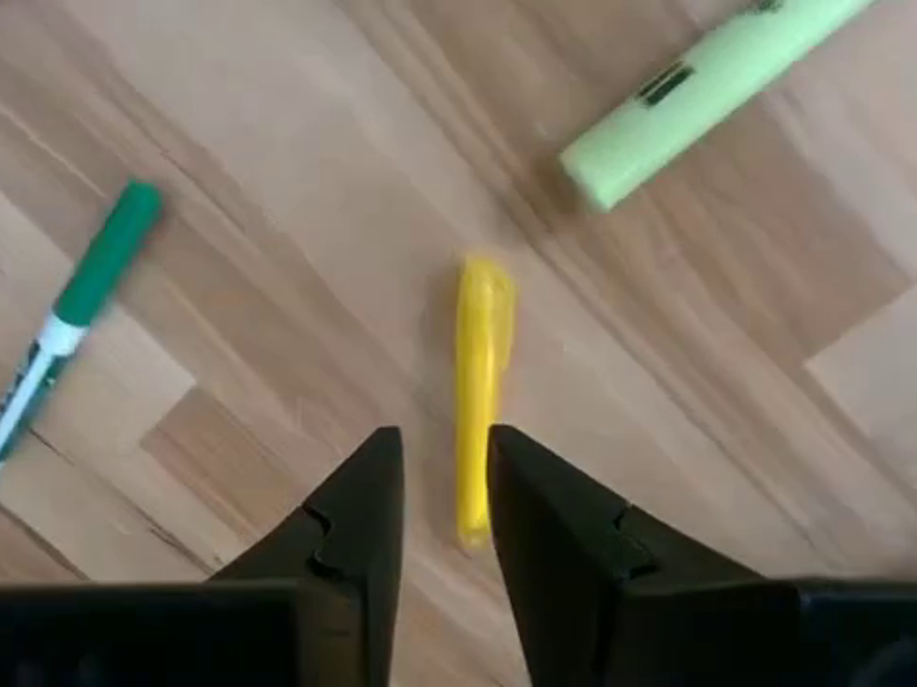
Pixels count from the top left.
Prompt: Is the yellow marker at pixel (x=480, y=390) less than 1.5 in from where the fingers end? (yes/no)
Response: No.

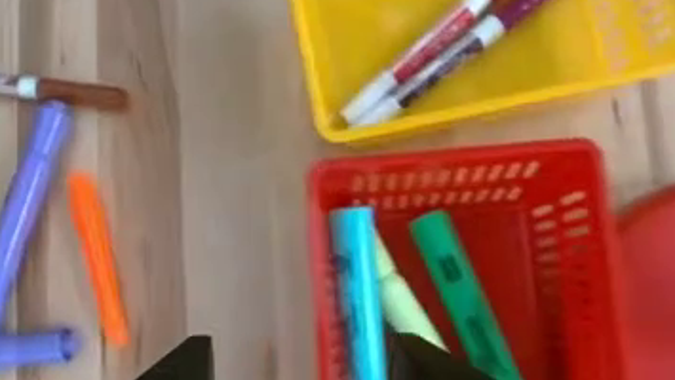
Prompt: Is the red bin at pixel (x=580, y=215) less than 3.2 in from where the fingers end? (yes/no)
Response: No.

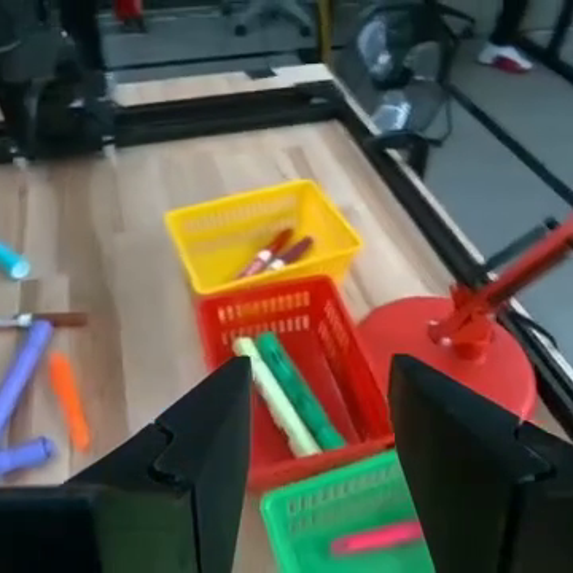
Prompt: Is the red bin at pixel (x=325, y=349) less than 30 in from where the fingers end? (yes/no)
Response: Yes.

